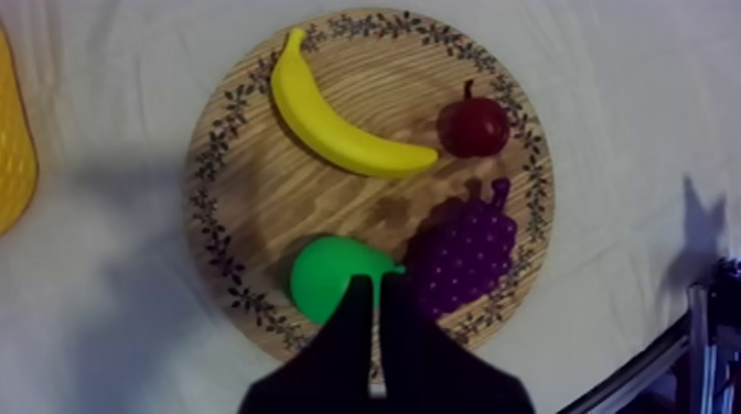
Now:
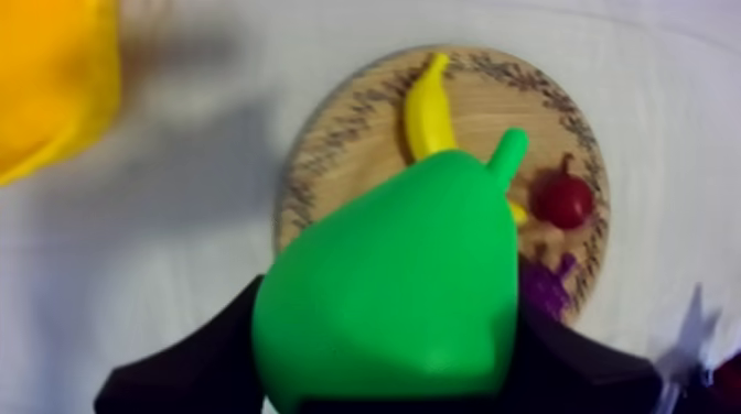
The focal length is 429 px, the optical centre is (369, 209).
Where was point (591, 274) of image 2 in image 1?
[547, 198]
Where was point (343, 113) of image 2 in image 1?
[220, 116]
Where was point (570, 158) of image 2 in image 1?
[472, 83]
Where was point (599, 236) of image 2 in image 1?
[538, 154]
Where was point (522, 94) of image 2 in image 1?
[396, 39]
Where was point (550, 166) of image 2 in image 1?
[456, 100]
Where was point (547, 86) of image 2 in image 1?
[421, 24]
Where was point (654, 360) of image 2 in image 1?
[664, 271]
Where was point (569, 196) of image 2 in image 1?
[478, 119]
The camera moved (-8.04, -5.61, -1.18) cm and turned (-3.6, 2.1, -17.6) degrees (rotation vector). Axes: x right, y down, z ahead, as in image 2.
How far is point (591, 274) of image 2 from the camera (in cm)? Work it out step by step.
In image 1: (547, 198)
Lens distortion: too large to triangulate
Estimated depth ≈ 41.7 cm
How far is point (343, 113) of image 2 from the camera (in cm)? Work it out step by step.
In image 1: (220, 116)
Lens distortion: too large to triangulate
Estimated depth ≈ 32.9 cm
